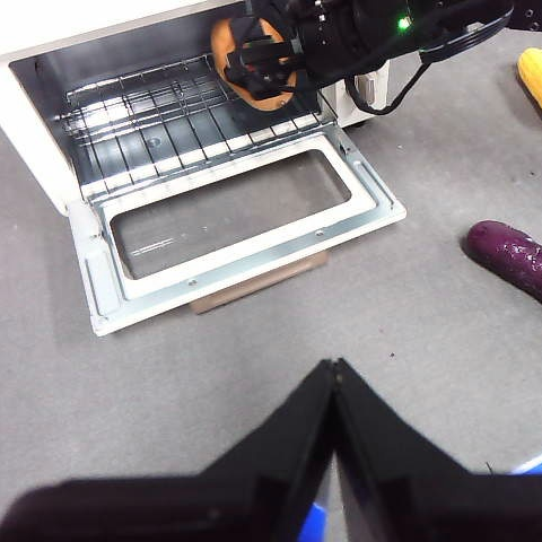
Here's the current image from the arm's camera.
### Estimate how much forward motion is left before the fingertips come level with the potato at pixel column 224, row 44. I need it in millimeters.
391 mm

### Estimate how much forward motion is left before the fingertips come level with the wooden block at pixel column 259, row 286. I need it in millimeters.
348 mm

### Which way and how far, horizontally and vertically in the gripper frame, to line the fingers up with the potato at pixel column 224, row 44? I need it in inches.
Left by 3.8 in / up by 3.9 in

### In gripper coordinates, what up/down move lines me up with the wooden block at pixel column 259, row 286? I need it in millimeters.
Down by 114 mm

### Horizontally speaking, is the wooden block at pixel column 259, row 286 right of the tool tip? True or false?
False

